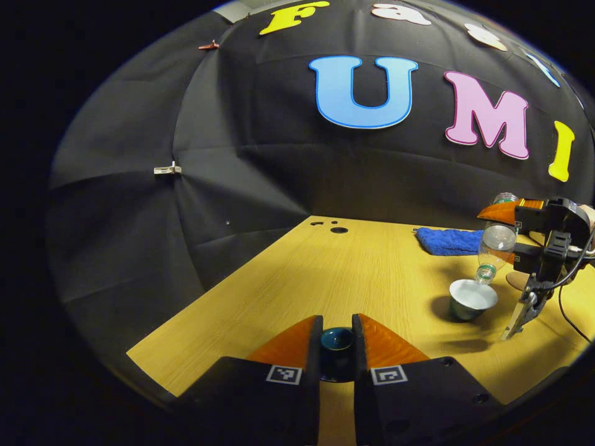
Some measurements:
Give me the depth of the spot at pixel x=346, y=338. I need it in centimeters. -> The depth is 10.6 centimeters.
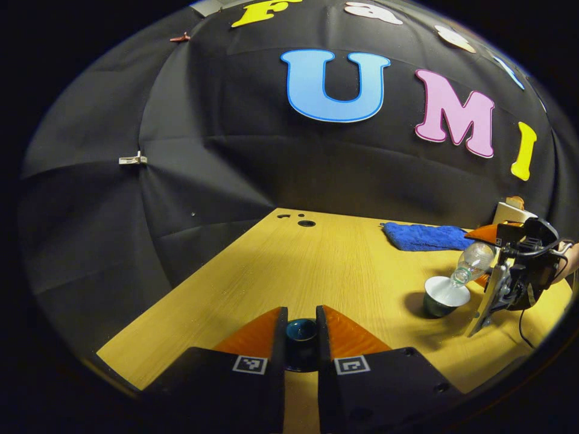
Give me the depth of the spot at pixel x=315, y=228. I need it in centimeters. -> The depth is 56.7 centimeters.
